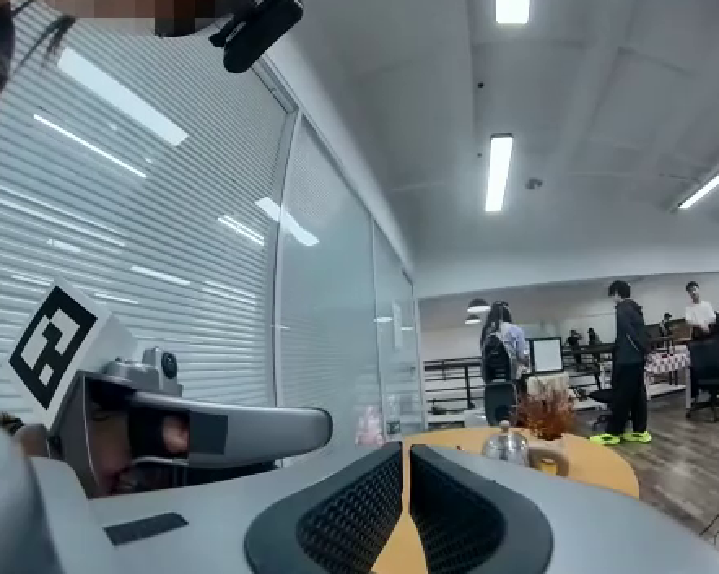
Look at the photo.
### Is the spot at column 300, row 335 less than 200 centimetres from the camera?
yep

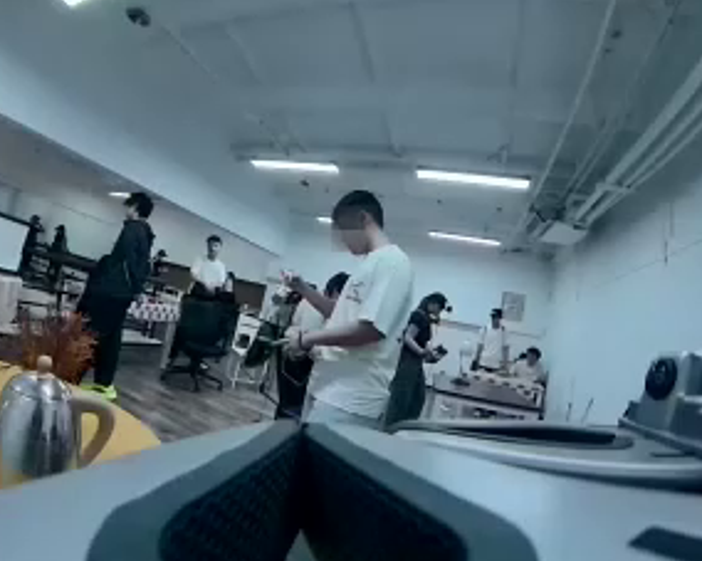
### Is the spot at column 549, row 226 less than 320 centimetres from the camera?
nope

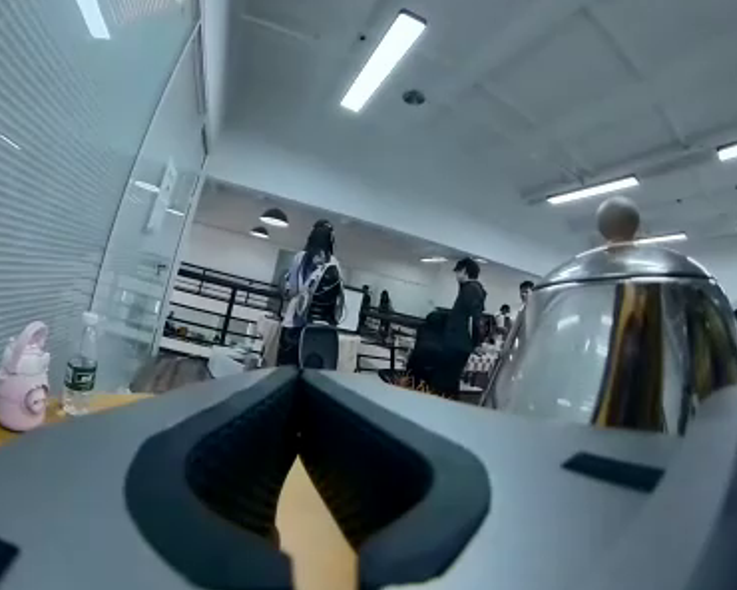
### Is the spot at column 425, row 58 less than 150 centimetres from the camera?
nope

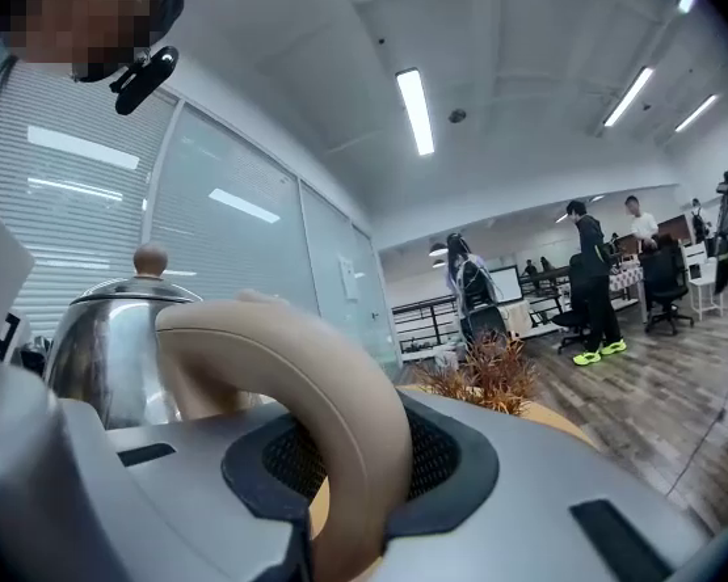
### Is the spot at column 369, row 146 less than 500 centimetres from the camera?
yep

